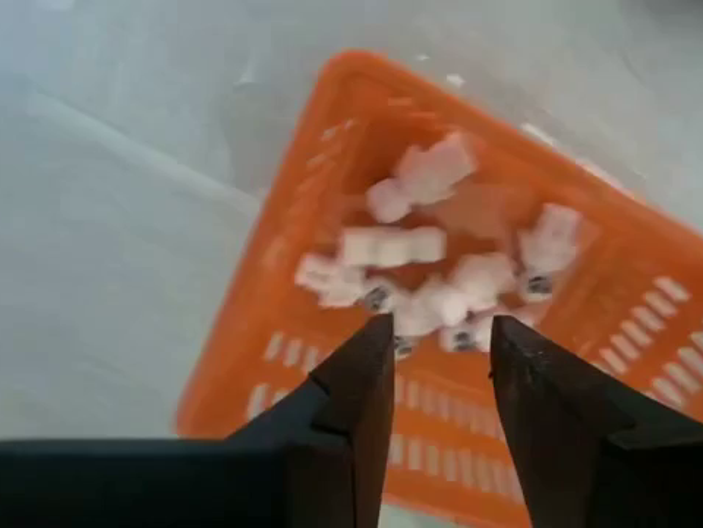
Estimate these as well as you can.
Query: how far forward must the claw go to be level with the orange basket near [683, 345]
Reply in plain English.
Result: The along-axis distance from the fingertips to the orange basket near [683, 345] works out to 48 millimetres.
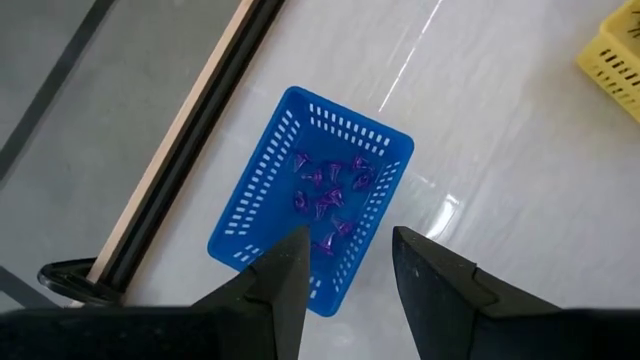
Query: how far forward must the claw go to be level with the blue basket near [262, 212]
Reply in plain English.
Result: The along-axis distance from the fingertips to the blue basket near [262, 212] works out to 181 millimetres.
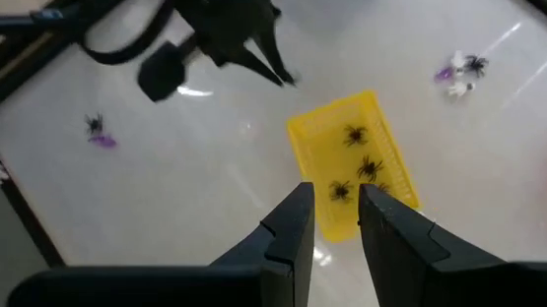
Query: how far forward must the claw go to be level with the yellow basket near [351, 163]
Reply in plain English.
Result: The along-axis distance from the fingertips to the yellow basket near [351, 163] works out to 289 millimetres.
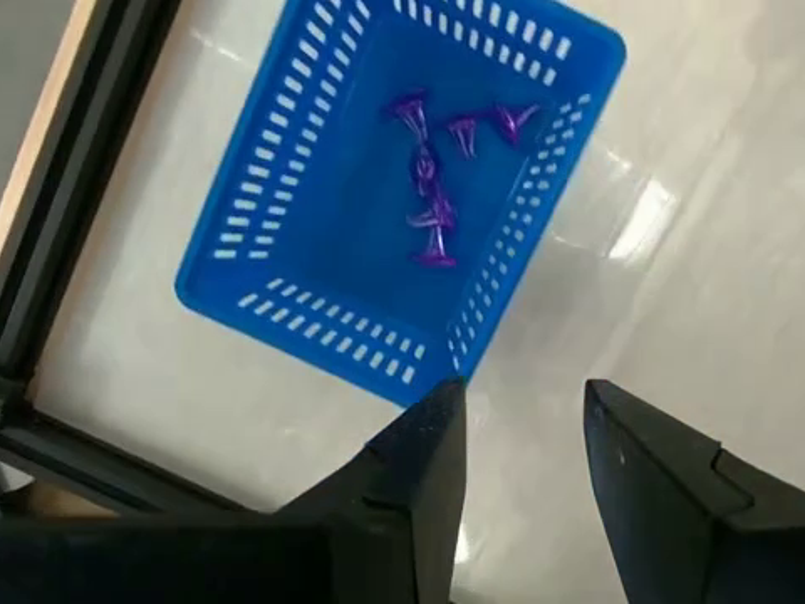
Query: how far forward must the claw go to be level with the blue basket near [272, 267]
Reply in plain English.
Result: The along-axis distance from the fingertips to the blue basket near [272, 267] works out to 136 millimetres.
